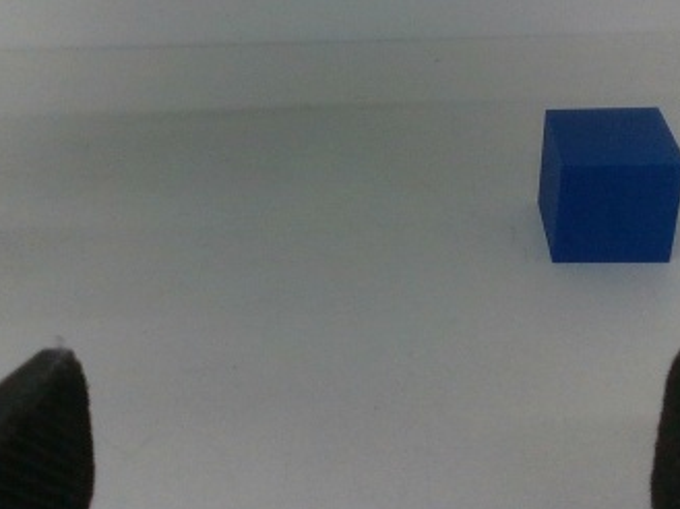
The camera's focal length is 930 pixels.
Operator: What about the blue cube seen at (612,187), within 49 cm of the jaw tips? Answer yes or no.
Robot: yes
